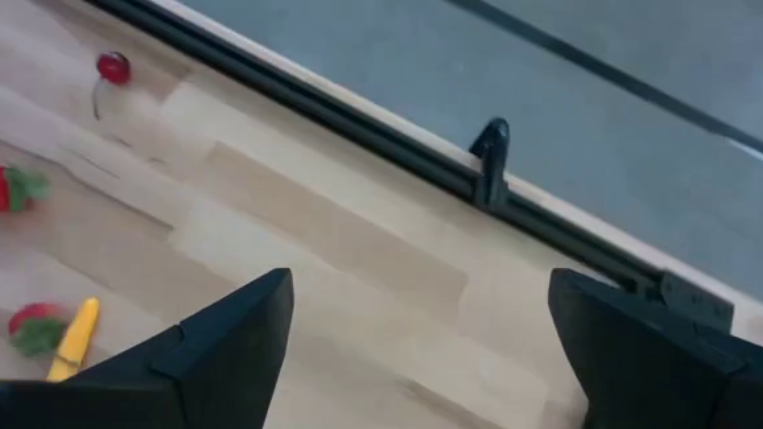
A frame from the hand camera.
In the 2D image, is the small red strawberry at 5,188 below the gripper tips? no
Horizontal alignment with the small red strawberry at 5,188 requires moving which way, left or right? left
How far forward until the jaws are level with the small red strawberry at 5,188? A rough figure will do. 172 millimetres
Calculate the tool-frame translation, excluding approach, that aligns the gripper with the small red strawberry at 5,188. 266 millimetres to the left, 27 millimetres down
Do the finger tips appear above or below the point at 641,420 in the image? above
